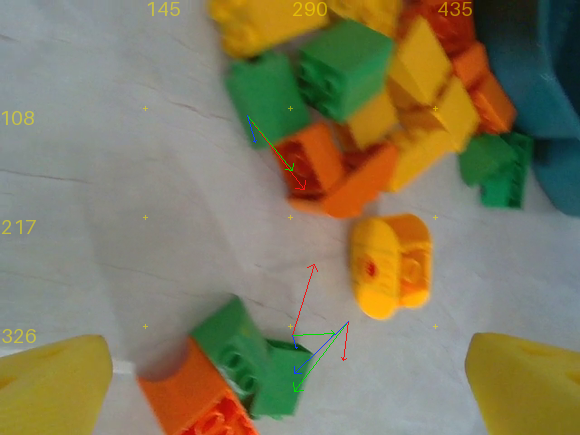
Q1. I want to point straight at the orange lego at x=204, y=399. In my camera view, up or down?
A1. Down.

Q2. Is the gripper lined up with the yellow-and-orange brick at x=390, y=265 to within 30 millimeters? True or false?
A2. False.

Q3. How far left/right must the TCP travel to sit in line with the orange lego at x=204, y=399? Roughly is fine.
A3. Left: 36 millimeters.

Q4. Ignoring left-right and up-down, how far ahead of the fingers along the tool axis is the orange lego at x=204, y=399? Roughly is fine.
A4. 36 millimeters.

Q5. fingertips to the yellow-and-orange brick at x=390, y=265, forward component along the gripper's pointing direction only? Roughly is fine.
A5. 105 millimeters.

